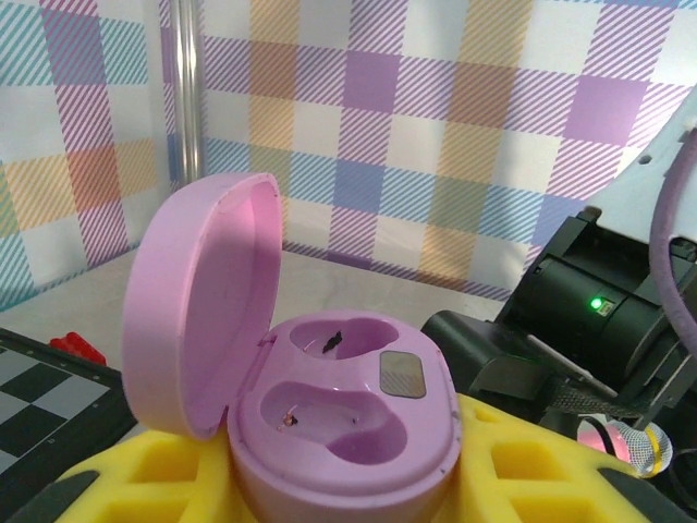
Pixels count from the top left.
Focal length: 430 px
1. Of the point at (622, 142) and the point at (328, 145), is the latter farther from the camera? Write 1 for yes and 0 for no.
1
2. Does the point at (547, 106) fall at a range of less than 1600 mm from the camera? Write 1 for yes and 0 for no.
1
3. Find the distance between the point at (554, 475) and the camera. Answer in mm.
It's about 63 mm away.
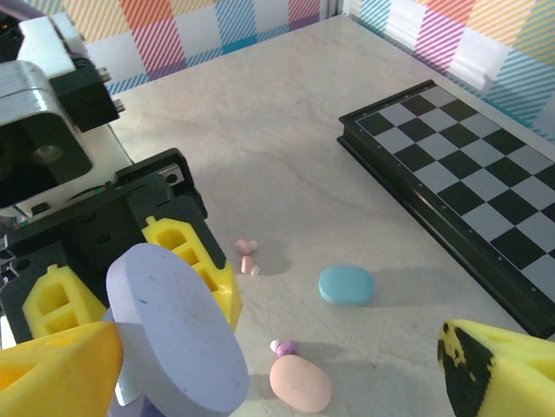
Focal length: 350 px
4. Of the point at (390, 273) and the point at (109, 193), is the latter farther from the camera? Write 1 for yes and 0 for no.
0
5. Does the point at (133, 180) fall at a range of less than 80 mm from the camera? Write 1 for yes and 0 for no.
0
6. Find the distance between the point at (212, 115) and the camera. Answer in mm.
It's about 594 mm away.
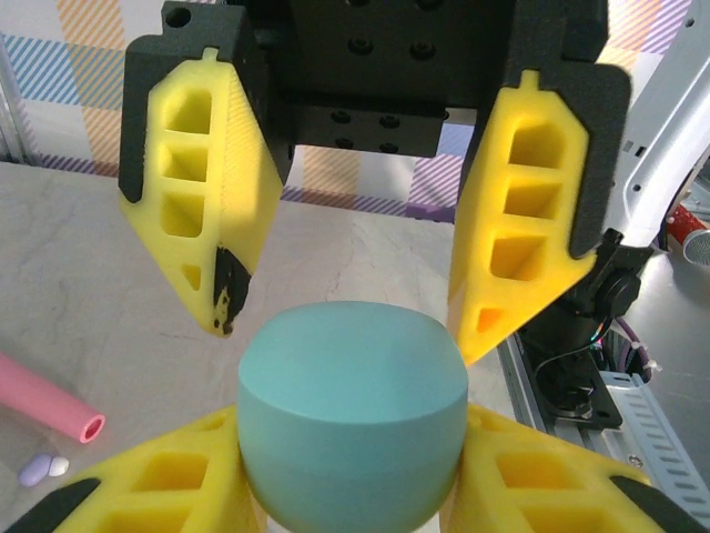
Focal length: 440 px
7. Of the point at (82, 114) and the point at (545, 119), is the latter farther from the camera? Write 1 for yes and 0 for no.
0
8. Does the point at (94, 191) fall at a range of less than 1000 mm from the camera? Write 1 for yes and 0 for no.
1
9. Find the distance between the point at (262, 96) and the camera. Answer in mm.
It's about 119 mm away.
